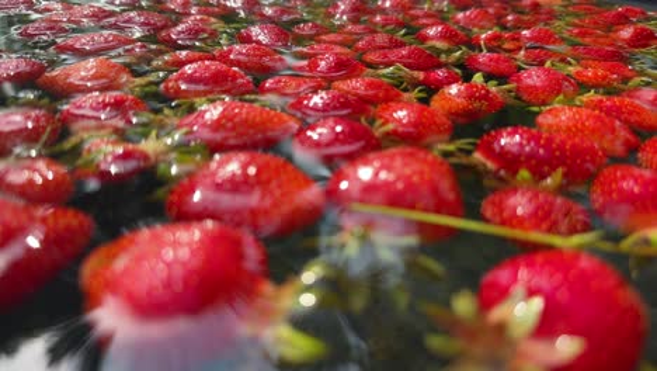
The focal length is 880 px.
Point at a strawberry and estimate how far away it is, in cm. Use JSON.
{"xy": [181, 266], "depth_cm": 15.7}
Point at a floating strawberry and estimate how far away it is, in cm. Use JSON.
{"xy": [249, 194], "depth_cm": 18.5}
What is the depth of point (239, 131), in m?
0.22
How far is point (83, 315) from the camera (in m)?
0.17
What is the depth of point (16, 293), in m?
0.17
